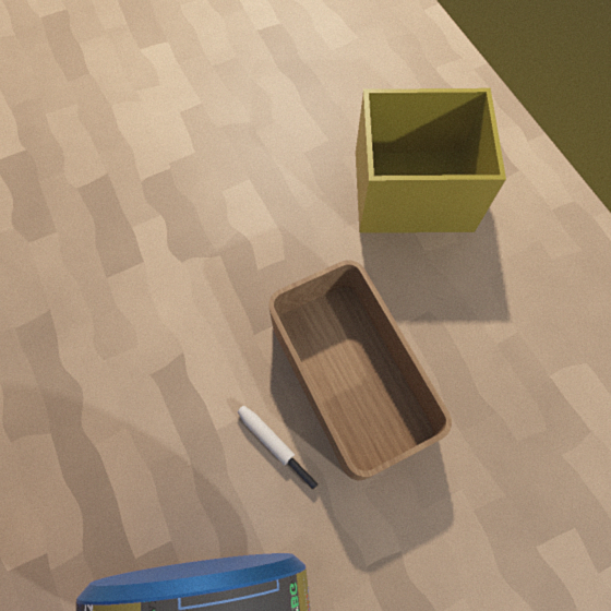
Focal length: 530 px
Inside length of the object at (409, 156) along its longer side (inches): 2.4
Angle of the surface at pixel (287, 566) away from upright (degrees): 18
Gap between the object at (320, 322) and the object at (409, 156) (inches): 1.3
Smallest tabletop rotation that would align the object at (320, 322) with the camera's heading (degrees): 26
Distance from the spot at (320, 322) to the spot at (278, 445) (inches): 2.7
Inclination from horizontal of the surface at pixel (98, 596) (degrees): 56
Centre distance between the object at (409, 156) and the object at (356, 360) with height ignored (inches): 4.7
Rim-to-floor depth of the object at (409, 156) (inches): 2.0
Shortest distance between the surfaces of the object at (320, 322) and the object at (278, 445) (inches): 0.5
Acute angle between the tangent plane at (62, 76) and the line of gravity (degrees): 90
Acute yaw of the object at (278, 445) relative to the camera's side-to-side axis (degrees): 45
